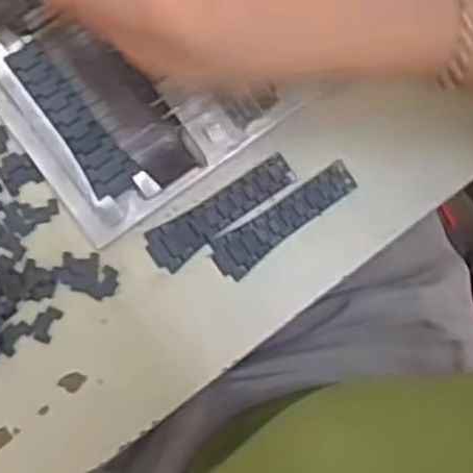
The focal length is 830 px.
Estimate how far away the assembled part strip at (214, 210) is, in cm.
43.6
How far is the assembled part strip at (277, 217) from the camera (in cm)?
44.1
